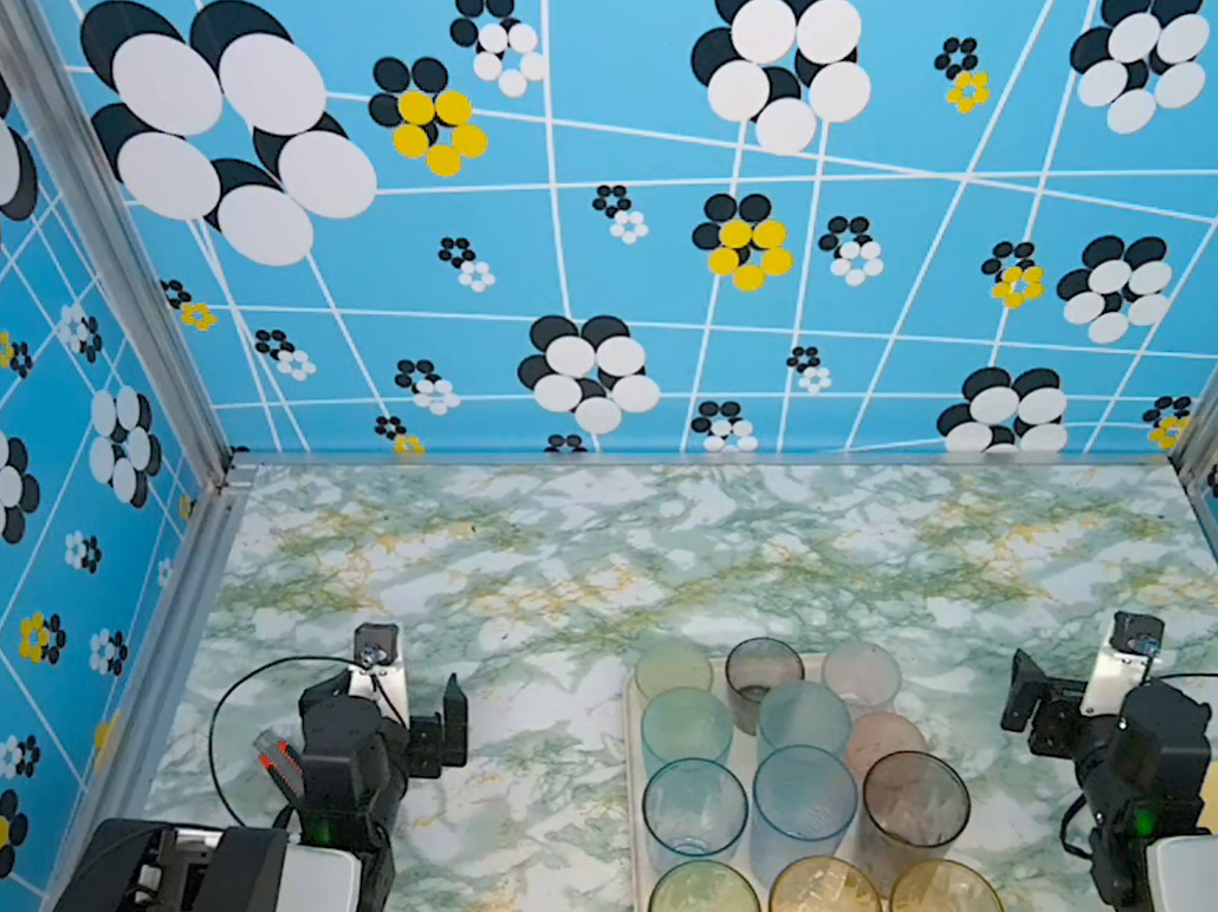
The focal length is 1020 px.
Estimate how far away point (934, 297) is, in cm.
110.4
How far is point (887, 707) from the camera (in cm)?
92.7
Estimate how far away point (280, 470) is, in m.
1.228
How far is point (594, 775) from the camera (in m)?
0.969
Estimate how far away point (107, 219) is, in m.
0.988
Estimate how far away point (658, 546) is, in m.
1.148
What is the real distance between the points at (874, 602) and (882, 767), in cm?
31.0
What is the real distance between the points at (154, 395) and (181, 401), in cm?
4.9
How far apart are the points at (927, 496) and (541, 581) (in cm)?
45.9
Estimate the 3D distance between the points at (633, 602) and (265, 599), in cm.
39.6
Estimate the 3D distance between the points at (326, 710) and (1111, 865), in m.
0.575
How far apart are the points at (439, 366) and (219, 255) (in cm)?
25.4
